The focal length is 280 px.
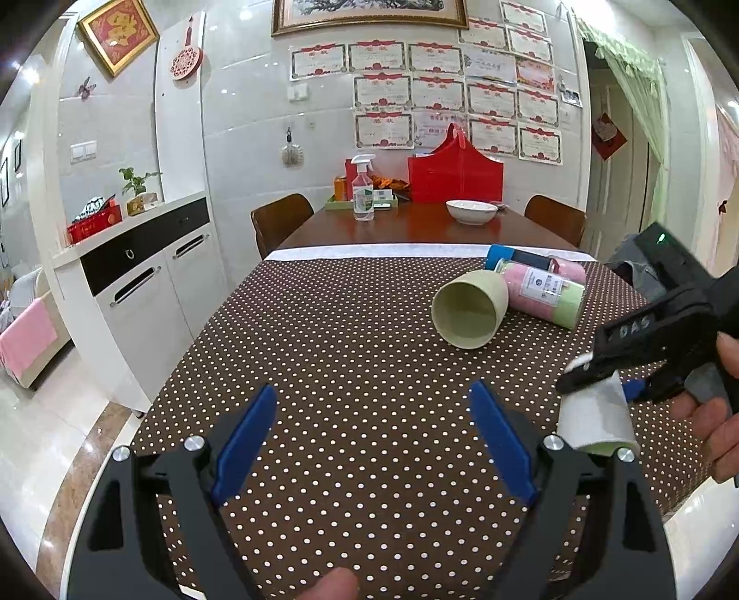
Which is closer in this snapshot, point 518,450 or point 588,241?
point 518,450

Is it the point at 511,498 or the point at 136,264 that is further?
the point at 136,264

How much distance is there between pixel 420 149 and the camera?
3.896ft

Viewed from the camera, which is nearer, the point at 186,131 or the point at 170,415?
the point at 170,415

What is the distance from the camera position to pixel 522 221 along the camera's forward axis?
88.4cm

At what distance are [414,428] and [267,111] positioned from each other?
4.885 feet

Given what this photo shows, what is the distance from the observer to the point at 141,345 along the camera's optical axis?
84.9 cm

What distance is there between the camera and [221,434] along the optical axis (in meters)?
0.075

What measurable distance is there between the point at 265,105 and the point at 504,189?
1282mm

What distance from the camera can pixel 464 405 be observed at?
0.246m

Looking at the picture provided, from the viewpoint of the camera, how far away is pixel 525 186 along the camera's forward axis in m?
1.237

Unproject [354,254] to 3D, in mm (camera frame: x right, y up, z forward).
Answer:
(-37, 118, 601)

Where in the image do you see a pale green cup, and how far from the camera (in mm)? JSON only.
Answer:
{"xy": [467, 314], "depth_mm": 339}

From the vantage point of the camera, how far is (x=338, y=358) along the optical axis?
1.025 ft

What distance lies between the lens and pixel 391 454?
0.675ft

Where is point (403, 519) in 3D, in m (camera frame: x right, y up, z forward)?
(0.022, -0.145, 0.156)

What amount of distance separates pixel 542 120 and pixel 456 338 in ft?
4.828

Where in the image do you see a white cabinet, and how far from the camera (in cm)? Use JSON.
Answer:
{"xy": [139, 277], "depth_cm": 84.2}

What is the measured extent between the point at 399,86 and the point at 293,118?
1.727 feet

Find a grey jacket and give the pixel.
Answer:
(638, 272)
